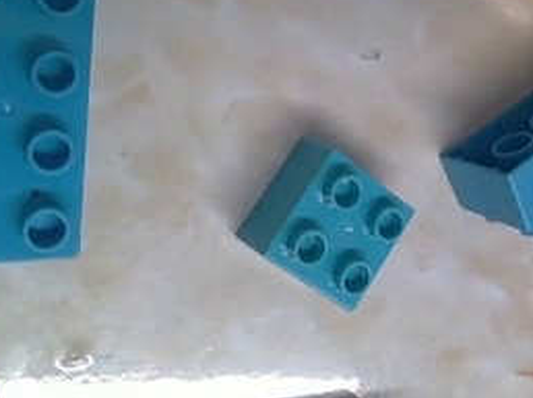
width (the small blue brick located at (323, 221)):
0.035 meters.
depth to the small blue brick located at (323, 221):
0.204 meters.
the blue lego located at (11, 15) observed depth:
0.160 meters.
